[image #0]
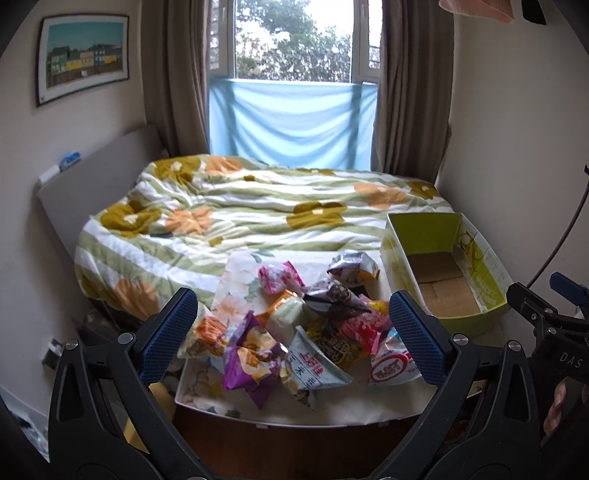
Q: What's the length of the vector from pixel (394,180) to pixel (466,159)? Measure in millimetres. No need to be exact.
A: 521
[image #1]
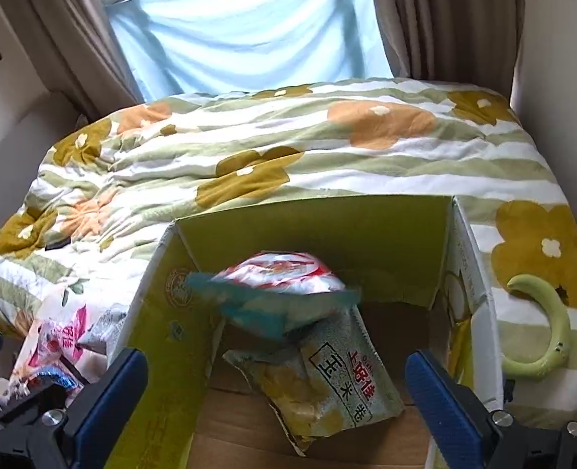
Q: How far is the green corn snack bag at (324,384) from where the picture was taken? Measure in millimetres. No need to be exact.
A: 194
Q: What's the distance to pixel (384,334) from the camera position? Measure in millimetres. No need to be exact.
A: 262
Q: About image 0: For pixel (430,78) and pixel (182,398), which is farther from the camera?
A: pixel (430,78)
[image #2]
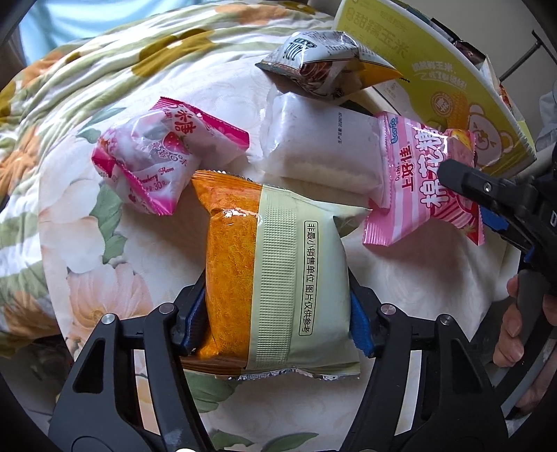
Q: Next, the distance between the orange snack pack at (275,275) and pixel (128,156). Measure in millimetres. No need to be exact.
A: 95
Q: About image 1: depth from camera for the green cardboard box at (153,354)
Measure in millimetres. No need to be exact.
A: 223
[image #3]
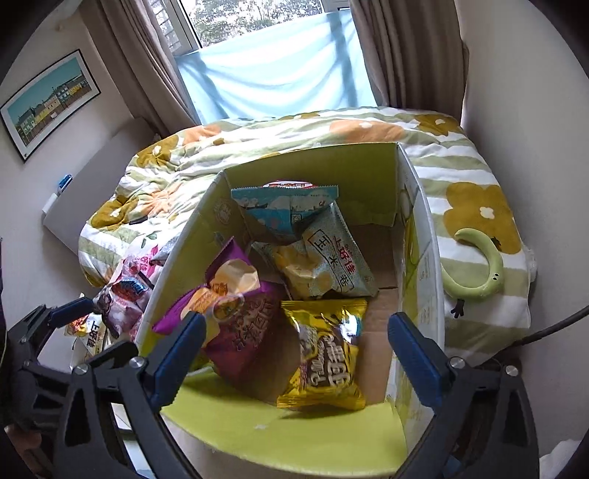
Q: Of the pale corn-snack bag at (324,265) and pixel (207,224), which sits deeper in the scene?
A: pixel (207,224)
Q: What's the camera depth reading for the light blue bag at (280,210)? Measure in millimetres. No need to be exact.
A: 242
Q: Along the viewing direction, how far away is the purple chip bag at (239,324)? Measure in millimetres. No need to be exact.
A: 209
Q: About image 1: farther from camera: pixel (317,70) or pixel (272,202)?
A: pixel (317,70)
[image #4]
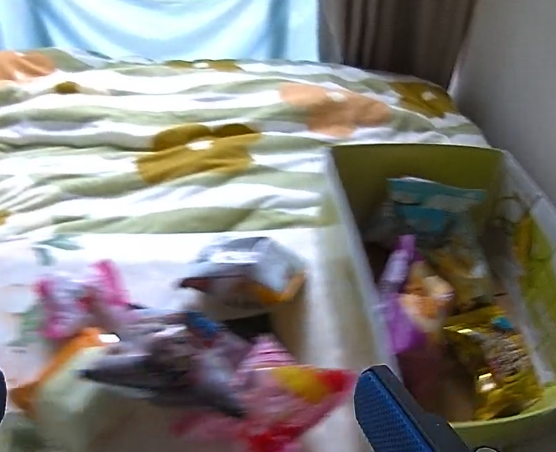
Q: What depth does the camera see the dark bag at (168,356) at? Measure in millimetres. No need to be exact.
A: 261
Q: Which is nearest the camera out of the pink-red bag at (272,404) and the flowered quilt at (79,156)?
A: pink-red bag
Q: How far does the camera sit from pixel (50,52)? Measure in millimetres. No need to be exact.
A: 1155
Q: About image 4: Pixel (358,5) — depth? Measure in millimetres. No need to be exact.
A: 1285
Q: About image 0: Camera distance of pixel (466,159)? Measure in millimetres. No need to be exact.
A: 1056
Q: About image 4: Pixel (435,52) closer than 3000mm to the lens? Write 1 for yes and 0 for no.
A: 1
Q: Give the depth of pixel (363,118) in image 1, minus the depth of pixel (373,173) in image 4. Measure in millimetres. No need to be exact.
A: 309
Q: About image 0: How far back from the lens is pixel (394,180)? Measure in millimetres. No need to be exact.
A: 1353
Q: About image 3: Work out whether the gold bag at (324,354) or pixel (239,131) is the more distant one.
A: pixel (239,131)
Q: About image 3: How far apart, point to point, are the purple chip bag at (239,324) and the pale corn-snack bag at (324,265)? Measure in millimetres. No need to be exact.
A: 102
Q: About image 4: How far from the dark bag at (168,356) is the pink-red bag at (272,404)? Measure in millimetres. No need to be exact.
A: 84
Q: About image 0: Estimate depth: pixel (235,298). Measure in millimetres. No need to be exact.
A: 468
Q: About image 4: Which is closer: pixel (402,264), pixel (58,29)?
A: pixel (402,264)
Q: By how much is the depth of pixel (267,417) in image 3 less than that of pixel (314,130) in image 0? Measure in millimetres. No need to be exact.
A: 1387
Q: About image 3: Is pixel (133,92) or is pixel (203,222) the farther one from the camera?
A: pixel (133,92)
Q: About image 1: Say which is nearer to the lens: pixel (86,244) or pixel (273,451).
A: pixel (273,451)
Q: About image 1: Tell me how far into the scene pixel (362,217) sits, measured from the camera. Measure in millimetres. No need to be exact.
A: 237
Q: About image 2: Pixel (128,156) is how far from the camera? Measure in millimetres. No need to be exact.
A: 90
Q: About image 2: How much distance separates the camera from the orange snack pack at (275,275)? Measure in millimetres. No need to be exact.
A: 74
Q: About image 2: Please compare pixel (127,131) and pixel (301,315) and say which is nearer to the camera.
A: pixel (301,315)
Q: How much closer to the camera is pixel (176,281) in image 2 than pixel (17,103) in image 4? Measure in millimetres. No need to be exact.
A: 851
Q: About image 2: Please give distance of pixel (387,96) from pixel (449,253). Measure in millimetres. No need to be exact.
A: 199
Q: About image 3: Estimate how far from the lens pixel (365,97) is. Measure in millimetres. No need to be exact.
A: 1107
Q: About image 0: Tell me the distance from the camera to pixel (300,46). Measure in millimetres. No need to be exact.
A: 1212
